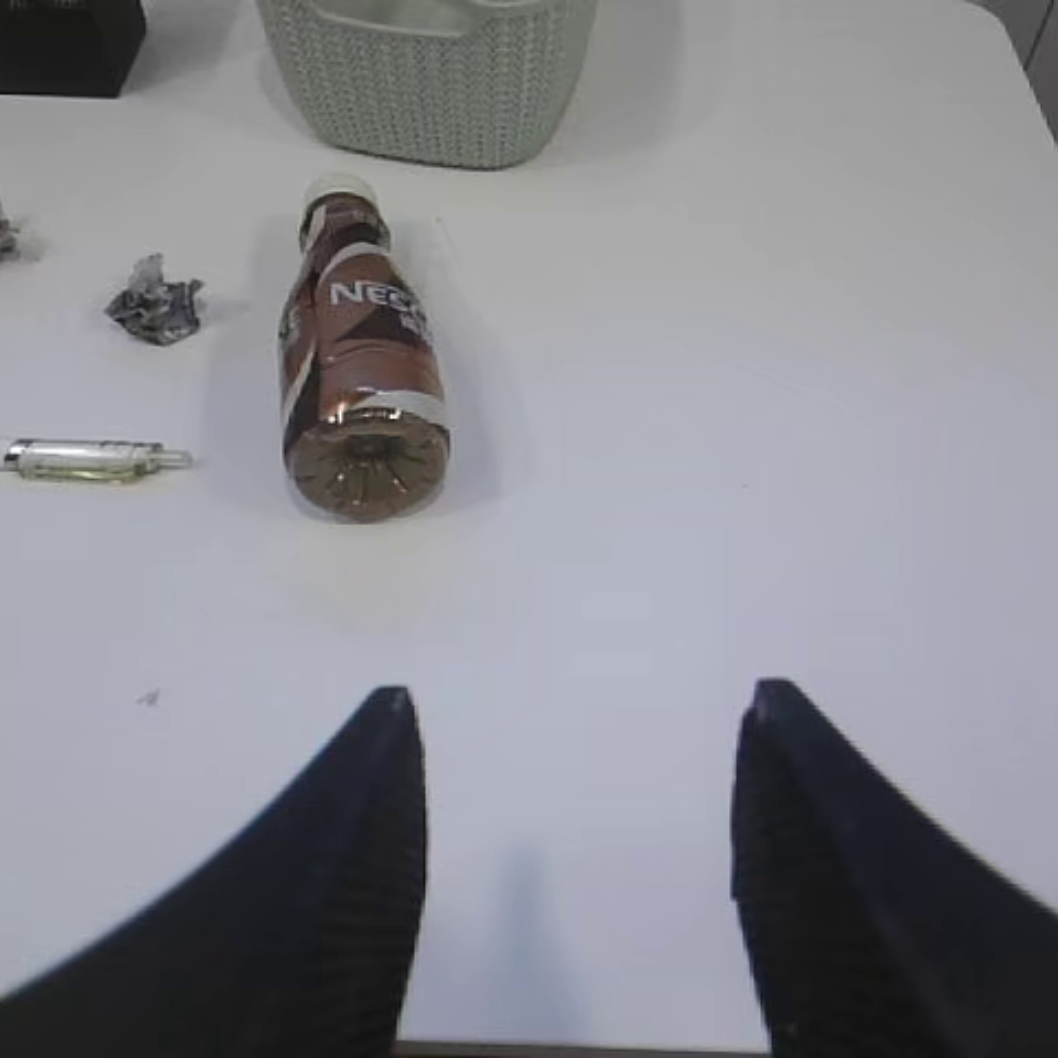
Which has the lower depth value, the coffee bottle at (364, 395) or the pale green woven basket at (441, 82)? coffee bottle
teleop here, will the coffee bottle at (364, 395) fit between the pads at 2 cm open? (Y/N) N
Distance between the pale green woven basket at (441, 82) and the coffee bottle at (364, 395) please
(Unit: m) 0.20
